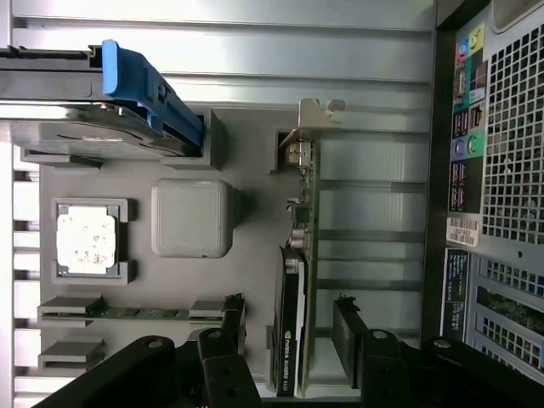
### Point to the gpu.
(305, 213)

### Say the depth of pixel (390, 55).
About 26.1 centimetres

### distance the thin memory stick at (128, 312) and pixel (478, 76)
About 29.6 centimetres

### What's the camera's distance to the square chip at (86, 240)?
About 24.6 centimetres

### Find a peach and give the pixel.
Not in this picture

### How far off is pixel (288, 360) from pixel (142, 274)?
About 13.8 centimetres

